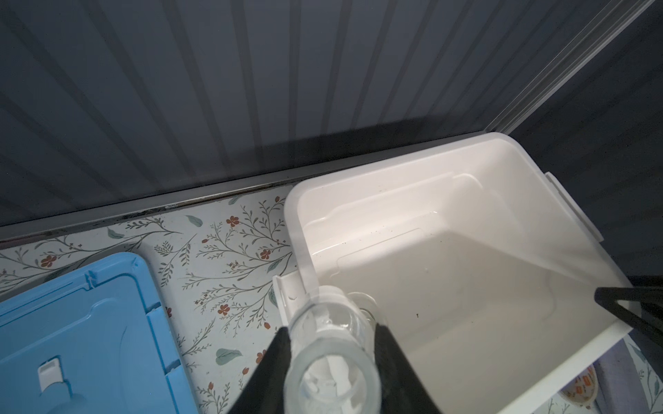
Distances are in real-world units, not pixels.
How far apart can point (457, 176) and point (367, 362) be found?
33.7cm

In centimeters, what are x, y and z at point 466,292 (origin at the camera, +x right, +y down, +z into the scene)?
(22.7, 13.5, 39.3)

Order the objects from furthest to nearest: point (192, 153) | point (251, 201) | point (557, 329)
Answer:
point (251, 201) → point (192, 153) → point (557, 329)

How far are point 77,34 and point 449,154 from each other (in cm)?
38.7

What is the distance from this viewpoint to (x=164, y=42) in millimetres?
226

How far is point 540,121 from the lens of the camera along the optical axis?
1.726 feet

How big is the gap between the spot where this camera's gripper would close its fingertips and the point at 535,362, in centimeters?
24.7

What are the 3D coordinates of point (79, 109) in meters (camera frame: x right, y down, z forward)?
(-0.271, -0.098, 0.250)

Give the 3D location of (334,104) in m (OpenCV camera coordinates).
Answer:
(0.003, -0.150, 0.363)

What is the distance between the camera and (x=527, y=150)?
56.3cm

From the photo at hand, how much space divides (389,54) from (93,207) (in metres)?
0.506

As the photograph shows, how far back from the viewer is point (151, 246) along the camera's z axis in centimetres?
34.5

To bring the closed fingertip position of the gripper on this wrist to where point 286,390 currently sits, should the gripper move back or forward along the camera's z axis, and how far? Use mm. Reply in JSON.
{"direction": "back", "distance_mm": 18}

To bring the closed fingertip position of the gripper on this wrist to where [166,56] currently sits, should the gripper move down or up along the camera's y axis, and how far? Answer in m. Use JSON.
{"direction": "up", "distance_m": 0.194}

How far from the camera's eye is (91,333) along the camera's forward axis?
0.942ft

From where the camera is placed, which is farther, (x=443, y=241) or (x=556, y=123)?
(x=556, y=123)

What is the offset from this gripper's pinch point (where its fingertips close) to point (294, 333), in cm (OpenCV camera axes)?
(-1.4, -0.5, -0.3)

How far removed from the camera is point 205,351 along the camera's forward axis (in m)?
0.304

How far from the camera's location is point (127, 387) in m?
0.272

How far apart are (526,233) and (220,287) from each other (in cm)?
42.4

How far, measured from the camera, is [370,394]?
0.245 ft

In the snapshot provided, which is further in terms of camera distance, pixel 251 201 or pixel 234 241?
pixel 251 201

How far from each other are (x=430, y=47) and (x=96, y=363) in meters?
0.575

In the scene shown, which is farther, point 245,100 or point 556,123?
point 556,123

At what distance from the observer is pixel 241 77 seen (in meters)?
0.280

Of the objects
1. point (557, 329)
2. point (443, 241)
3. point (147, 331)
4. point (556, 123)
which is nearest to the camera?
point (557, 329)

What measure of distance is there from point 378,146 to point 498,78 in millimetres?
249
